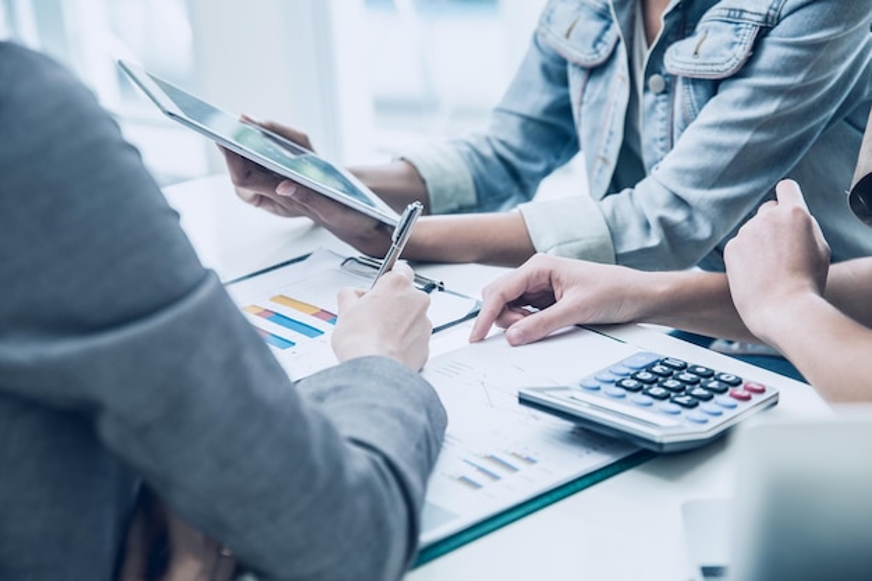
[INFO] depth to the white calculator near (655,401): 3.2 ft.
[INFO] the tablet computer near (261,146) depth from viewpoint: 4.1 ft.
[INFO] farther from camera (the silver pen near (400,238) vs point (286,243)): Point (286,243).
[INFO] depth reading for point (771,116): 4.2 ft.
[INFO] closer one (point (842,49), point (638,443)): Point (638,443).
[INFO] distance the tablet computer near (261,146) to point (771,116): 1.3 ft.
